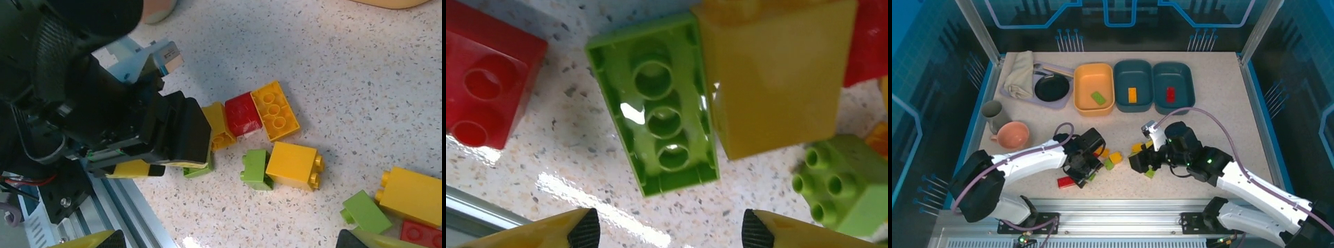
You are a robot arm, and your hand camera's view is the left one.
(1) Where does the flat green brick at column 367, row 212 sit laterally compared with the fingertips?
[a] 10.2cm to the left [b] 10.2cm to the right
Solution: b
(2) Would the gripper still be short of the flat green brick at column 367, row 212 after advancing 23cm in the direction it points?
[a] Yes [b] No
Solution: b
